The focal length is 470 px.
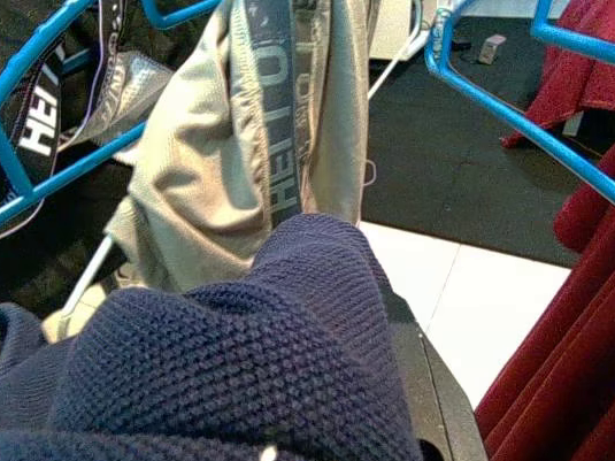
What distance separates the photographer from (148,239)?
0.251m

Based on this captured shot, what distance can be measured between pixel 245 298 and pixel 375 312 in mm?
21

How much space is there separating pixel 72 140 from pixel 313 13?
0.187 m

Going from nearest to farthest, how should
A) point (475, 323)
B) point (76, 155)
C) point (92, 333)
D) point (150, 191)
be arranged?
point (92, 333), point (150, 191), point (76, 155), point (475, 323)

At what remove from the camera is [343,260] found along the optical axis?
7.7 cm

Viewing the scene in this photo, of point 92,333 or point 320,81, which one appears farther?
point 320,81

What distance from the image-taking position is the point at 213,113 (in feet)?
0.831

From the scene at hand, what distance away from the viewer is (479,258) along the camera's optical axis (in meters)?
1.146

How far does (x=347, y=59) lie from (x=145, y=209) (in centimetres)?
16.3

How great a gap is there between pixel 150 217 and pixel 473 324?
885 mm

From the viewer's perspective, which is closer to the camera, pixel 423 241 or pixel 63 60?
pixel 63 60

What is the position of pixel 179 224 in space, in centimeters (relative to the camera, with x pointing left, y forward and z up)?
(6.8, 24.7, 0.3)

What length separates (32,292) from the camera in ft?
1.140

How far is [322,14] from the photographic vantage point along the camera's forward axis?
28.0 cm

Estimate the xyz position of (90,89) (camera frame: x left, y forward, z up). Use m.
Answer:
(0.155, 0.327, 0.101)

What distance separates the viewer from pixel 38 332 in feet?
0.369

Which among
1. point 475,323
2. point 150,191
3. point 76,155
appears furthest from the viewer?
point 475,323

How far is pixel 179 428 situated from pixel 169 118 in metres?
0.216

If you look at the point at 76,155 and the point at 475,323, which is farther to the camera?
the point at 475,323

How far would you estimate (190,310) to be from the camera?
6.0 cm

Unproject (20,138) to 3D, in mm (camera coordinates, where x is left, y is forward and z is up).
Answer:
(173, 274, 55)

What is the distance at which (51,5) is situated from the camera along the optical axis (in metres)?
0.278

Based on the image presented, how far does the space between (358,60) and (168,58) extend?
0.169 metres
